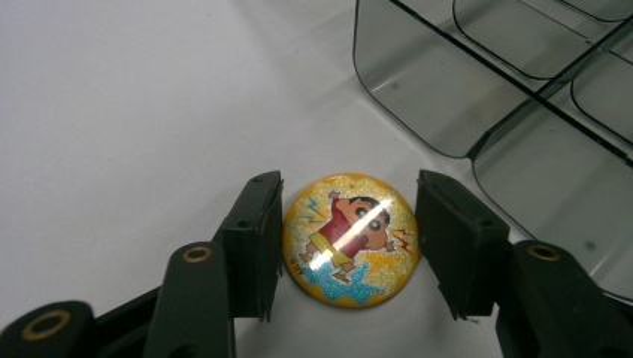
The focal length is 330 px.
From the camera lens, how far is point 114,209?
11.4 centimetres

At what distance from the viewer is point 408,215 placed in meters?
0.093

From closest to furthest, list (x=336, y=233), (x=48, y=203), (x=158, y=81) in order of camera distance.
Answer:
(x=336, y=233), (x=48, y=203), (x=158, y=81)

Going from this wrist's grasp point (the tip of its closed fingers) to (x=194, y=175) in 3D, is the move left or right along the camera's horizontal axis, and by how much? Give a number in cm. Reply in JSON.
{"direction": "left", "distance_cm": 5.5}

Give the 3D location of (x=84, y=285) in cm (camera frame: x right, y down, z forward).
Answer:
(-7.4, 3.4, 10.2)

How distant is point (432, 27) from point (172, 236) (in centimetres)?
14.8

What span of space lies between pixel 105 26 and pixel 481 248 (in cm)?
19.2

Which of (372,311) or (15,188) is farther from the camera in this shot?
(15,188)

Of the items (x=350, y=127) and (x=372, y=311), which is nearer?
(x=372, y=311)

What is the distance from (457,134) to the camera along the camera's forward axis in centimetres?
12.7

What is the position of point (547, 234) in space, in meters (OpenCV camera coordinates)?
(0.077, 0.019, 0.107)

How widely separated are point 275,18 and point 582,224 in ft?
0.512

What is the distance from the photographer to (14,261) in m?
0.106

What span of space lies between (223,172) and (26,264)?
6.9cm

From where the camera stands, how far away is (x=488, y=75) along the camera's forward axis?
14.2 centimetres

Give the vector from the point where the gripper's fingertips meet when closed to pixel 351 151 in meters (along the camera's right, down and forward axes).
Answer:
(0.004, -0.018, 0.010)

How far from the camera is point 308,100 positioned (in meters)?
0.136

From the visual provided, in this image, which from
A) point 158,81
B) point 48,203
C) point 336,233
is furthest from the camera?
point 158,81

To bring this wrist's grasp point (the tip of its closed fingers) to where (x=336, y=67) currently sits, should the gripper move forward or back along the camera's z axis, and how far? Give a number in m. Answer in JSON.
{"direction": "forward", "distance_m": 0.032}

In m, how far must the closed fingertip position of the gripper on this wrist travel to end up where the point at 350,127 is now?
0.032

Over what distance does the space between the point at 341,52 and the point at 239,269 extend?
0.116 metres

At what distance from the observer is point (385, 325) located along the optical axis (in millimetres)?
95

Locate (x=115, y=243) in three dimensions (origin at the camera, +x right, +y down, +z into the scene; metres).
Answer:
(-0.068, 0.022, 0.108)

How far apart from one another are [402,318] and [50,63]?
0.185 m

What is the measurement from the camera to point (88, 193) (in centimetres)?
11.7

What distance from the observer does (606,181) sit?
0.117 metres
